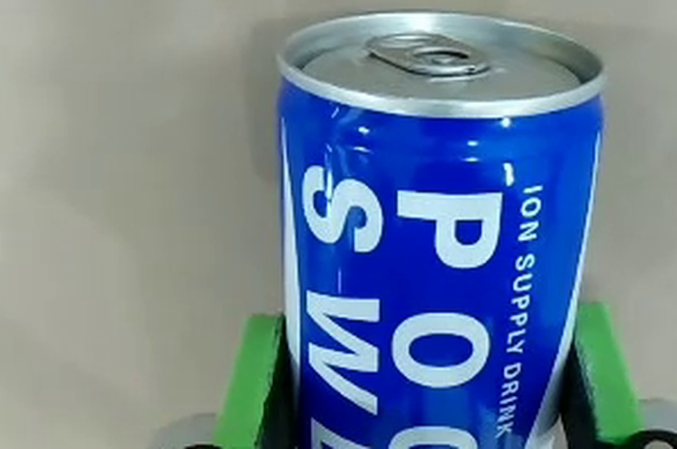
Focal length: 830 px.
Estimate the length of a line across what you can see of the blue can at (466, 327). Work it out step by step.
True span ≈ 4.5 cm
Edges: (289, 327), (571, 327)
Span in the image = 571 - 289 = 282 px
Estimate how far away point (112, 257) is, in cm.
17.4
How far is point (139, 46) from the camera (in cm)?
15.5
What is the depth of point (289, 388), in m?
0.14
